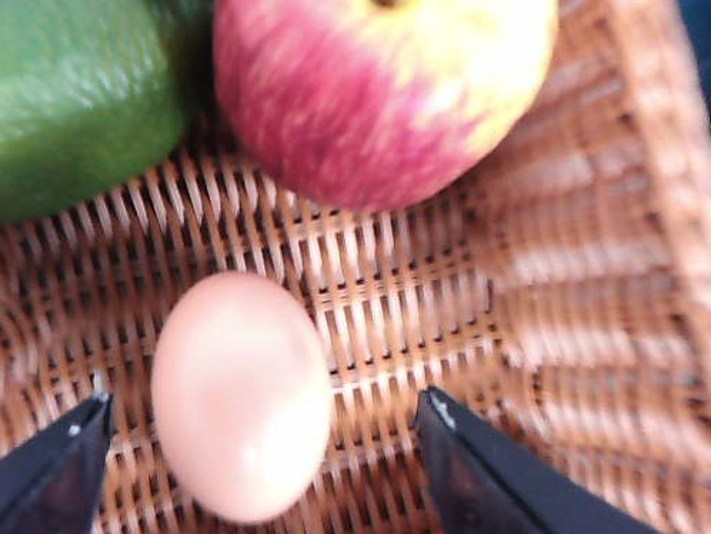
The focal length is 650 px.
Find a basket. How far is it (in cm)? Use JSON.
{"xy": [541, 290], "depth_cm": 17.0}
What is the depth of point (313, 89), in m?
0.119
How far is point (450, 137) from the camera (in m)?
0.125
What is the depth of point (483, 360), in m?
0.186
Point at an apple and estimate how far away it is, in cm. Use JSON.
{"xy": [383, 39], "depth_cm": 11.6}
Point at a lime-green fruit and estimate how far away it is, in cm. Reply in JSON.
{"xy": [33, 83], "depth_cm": 13.3}
